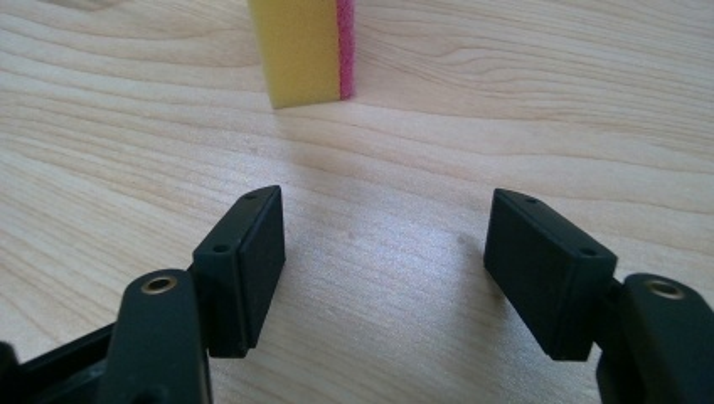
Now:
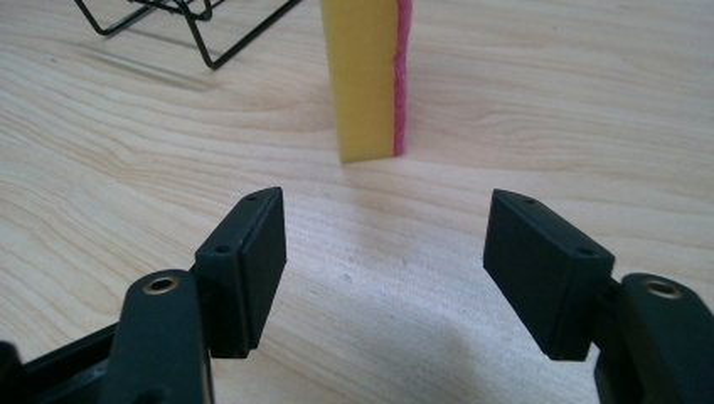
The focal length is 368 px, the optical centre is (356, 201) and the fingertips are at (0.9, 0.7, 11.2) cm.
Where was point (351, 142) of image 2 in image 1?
[285, 85]
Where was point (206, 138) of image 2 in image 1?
[93, 74]
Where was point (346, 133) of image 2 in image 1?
[278, 75]
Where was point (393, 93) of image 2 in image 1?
[337, 27]
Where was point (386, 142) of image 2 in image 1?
[330, 86]
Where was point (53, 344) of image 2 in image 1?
out of view
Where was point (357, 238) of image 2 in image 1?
[291, 205]
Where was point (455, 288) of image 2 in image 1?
[413, 269]
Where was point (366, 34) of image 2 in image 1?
out of view
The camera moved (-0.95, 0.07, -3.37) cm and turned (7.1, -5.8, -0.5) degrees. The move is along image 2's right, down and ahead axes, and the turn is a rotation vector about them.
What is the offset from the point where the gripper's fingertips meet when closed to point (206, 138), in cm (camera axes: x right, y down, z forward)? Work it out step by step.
In image 1: (93, 74)
Lens distortion: small
Corrected for the turn = (93, 74) rotated by (-7.1, 5.8, 0.5) degrees = (154, 127)
Shift in x = 154 - 206 = -52 px
Pixels from centre = 154 - 356 = -202 px
Depth = (focal length * move right - pixels from centre * move ahead) / shift = (368 * (-0.95) - (-202) * (-3.37)) / (-52) = (-349.6 - 680.74) / (-52) = -1030.34 / (-52) = 19.8 cm
Right of the camera = (x - centre x) * depth / focal length = (206 - 356) * 19.8 / 368 = -8.1 cm
Down from the camera = (y - centre y) * depth / focal length = (138 - 201) * 19.8 / 368 = -3.4 cm
From the fingertips = (right, down, depth) - fingertips = (-8.1, -3.4, 19.8) - (0.9, 0.7, 11.2) = (-9.0, -4.1, 8.6) cm
Is that point where the fingertips would close? no
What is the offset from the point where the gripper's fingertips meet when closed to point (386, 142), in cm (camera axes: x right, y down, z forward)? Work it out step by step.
In image 1: (330, 86)
Lens distortion: small
Corrected for the turn = (330, 86) rotated by (-7.1, 5.8, 0.5) degrees = (368, 135)
Shift in x = 368 - 386 = -18 px
Pixels from centre = 368 - 356 = 12 px
Depth = (focal length * move right - pixels from centre * move ahead) / shift = (368 * (-0.95) - 12 * (-3.37)) / (-18) = (-349.6 - (-40.44)) / (-18) = -309.16 / (-18) = 17.2 cm
Right of the camera = (x - centre x) * depth / focal length = (386 - 356) * 17.2 / 368 = 1.4 cm
Down from the camera = (y - centre y) * depth / focal length = (142 - 201) * 17.2 / 368 = -2.8 cm
From the fingertips = (right, down, depth) - fingertips = (1.4, -2.8, 17.2) - (0.9, 0.7, 11.2) = (0.5, -3.5, 6.0) cm
Is that point where the fingertips would close? no
